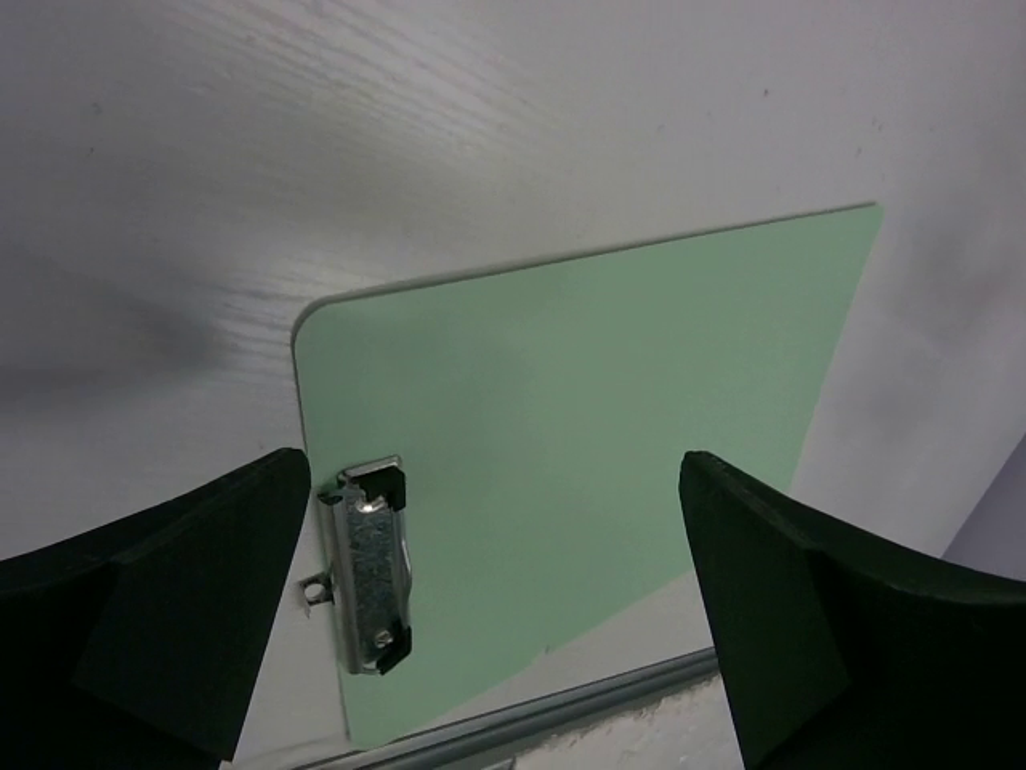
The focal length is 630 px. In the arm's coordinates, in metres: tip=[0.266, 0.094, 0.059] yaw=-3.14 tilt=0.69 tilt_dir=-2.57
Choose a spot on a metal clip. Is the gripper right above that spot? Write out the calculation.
Metal clip: pixel (364, 509)
Spot straight below the gripper: (382, 359)
Gap right in the picture: about -0.015 m
Gap up in the picture: about -0.051 m
Picture right, in the arm's axes = (cos(yaw), sin(yaw)) = (cos(-3.14), sin(-3.14)) = (-1.000, -0.002)
Picture up, in the arm's axes = (-sin(yaw), cos(yaw)) = (0.002, -1.000)
Move = gap right * picture right + gap up * picture up = -0.015 * (-1.000, -0.002) + (-0.051) * (0.002, -1.000) = (0.015, 0.051) m
Target = tip + move = (0.266, 0.094) + (0.015, 0.051) = (0.281, 0.145) m
Length of the move = sqrt(0.015^2 + 0.051^2) = 0.053 m
Lined up (within 0.02 m)? 0.053 >= 0.02, so no
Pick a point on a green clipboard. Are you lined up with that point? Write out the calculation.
Green clipboard: pixel (542, 397)
Spot straight below the gripper: (382, 359)
Gap right in the picture: about 0.063 m
Gap up in the picture: about -0.036 m
Picture right, in the arm's axes = (cos(yaw), sin(yaw)) = (cos(-3.14), sin(-3.14)) = (-1.000, -0.002)
Picture up, in the arm's axes = (-sin(yaw), cos(yaw)) = (0.002, -1.000)
Move = gap right * picture right + gap up * picture up = 0.063 * (-1.000, -0.002) + (-0.036) * (0.002, -1.000) = (-0.063, 0.036) m
Target = tip + move = (0.266, 0.094) + (-0.063, 0.036) = (0.203, 0.130) m
Length of the move = sqrt((-0.063)^2 + 0.036^2) = 0.073 m
Lined up (within 0.02 m)? 0.073 >= 0.02, so no
